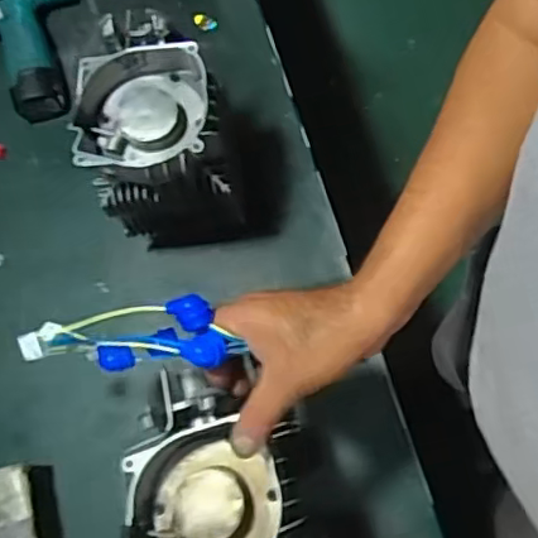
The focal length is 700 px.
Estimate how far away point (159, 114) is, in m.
0.628
